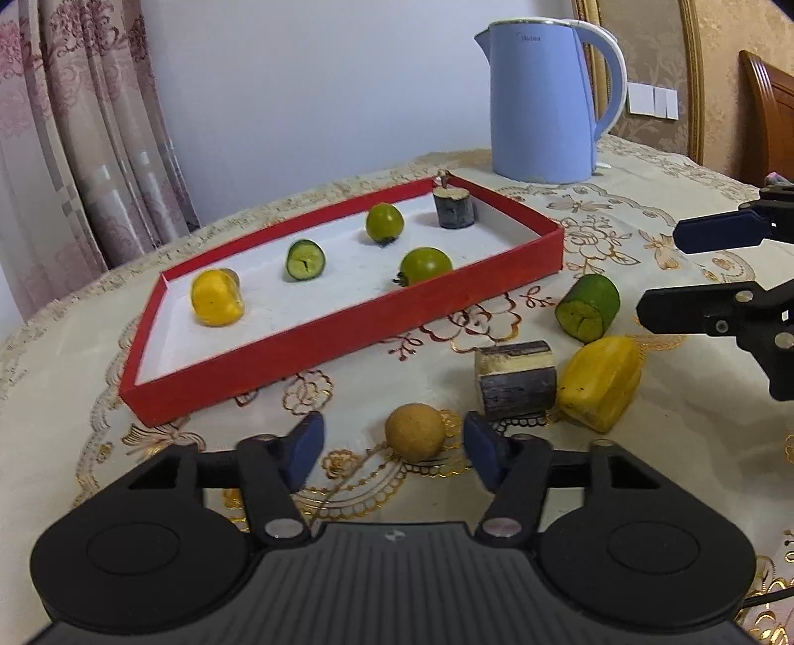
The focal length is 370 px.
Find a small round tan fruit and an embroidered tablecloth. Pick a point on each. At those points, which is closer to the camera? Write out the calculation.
Small round tan fruit: pixel (415, 430), depth ≈ 15.3 cm
Embroidered tablecloth: pixel (75, 348), depth ≈ 30.2 cm
Compare the depths: 15.3 < 30.2
Answer: small round tan fruit
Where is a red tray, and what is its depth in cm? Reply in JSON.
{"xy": [348, 323], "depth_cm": 20.7}
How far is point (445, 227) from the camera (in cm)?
34.0
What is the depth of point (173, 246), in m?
0.475
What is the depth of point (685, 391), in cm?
15.6
